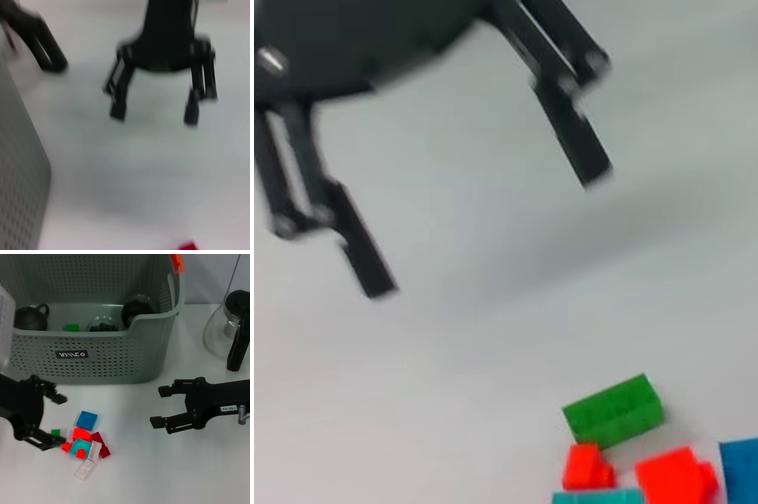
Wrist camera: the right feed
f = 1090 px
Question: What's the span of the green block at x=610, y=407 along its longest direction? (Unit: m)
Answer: It's about 0.031 m long.

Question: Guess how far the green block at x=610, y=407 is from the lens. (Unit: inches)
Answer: I'd say 14.6 in.

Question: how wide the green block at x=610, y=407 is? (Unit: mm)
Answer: 18 mm or so.

